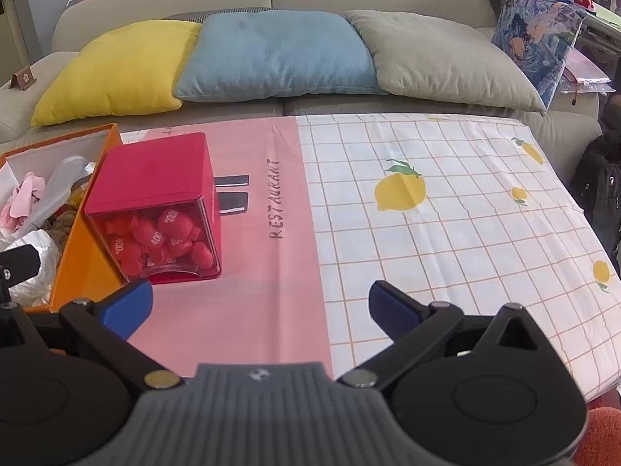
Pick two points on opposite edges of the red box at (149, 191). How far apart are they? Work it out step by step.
Physical size ≈ 15.9 cm
Edges: (142, 141), (162, 282)
Apparent size = √((162 − 142)² + (282 − 141)²) = 142 px
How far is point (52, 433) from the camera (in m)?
0.036
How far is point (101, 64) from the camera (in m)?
0.677
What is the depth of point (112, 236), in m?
0.314
